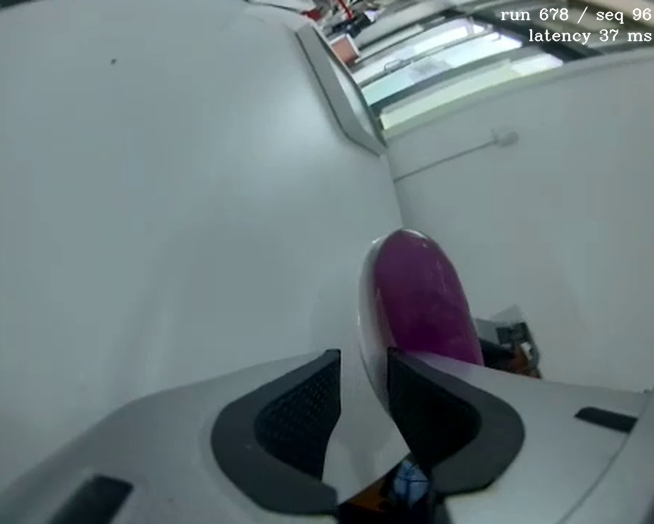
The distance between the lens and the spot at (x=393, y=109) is 159.4 cm.
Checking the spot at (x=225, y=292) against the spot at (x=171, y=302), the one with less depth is the spot at (x=171, y=302).
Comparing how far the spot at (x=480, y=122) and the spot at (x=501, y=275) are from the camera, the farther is the spot at (x=480, y=122).
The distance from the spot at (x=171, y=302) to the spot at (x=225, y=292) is 2.5 cm.
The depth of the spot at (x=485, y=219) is 61.5 cm.
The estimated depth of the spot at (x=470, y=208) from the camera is 65.7 cm.
